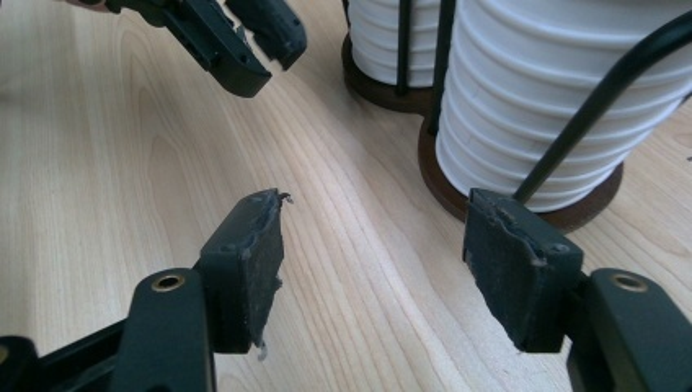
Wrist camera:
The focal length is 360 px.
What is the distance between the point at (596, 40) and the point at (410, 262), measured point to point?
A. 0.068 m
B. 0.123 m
B.

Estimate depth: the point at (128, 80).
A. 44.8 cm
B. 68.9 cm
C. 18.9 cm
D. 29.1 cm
D.

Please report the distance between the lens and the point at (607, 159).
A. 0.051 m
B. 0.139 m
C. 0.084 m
B.

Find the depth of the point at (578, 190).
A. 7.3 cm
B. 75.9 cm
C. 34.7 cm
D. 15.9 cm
D.

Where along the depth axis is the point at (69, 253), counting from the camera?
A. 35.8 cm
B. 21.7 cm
B.

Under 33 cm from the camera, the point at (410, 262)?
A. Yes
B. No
A.

